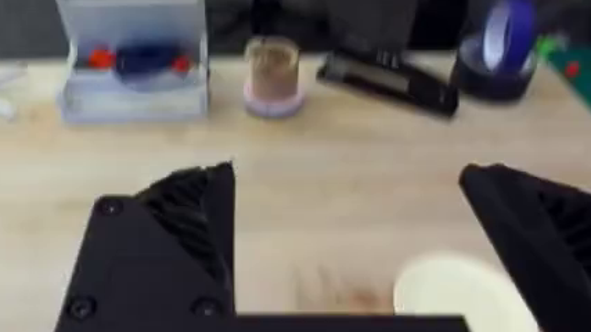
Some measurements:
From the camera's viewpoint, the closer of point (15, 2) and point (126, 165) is point (126, 165).
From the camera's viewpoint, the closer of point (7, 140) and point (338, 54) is point (7, 140).
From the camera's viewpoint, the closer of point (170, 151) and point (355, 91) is point (170, 151).
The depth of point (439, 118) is 655 millimetres.
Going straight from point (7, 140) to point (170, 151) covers 202 millimetres.
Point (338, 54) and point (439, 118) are 151 millimetres apart.
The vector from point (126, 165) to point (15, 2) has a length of 2676 millimetres.
